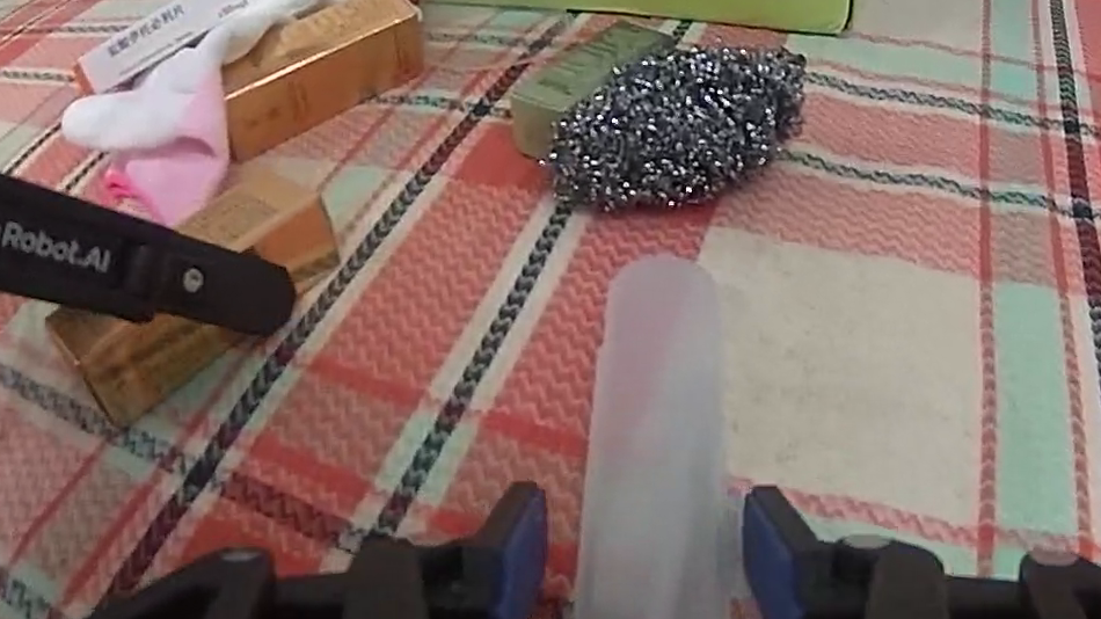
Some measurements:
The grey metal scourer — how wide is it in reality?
4.4 centimetres.

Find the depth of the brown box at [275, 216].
21.3 centimetres.

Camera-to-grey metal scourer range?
23.5 centimetres.

